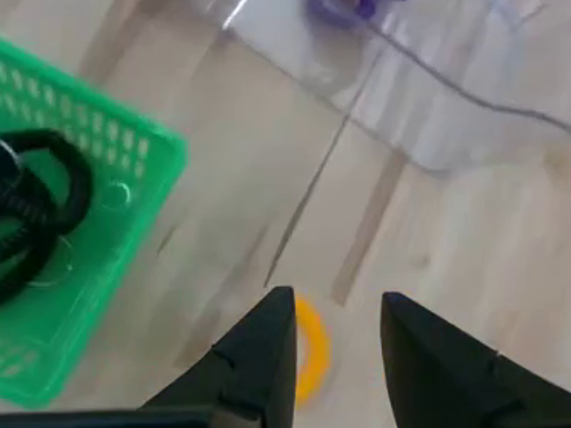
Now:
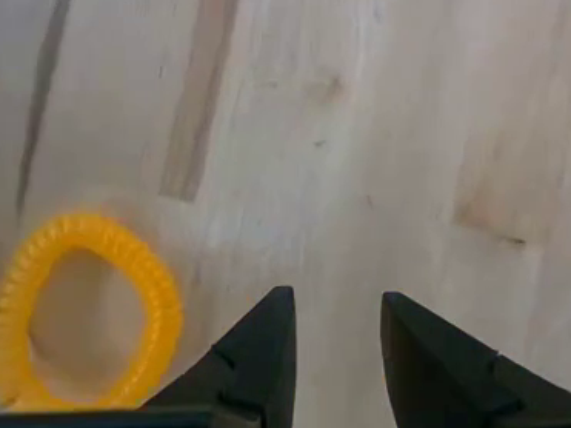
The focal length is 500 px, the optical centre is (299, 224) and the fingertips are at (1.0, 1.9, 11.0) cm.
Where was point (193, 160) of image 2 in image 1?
[348, 285]
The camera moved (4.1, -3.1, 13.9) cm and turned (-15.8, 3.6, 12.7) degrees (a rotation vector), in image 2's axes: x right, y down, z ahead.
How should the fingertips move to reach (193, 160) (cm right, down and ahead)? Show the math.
In image 1: (348, 285)
Lens distortion: small
Without the rotation = (348, 285) rotated by (15.8, -3.6, -12.7) degrees = (314, 138)
Disparity in x = 314 - 193 = 121 px
Pixels from centre = 314 - 299 = 15 px
Depth = (focal length * move right - pixels from centre * move ahead) / disparity = (500 * 4.1 - 15 * 13.9) / 121 = (2050 - 208.5) / 121 = 1841.5 / 121 = 15.2 cm
Right of the camera = (x - centre x) * depth / focal length = (193 - 299) * 15.2 / 500 = -3.2 cm
Down from the camera = (y - centre y) * depth / focal length = (160 - 224) * 15.2 / 500 = -1.9 cm
From the fingertips = (right, down, depth) - fingertips = (-3.2, -1.9, 15.2) - (1.0, 1.9, 11.0) = (-4.2, -3.8, 4.2) cm
Is that point where the fingertips would close? no
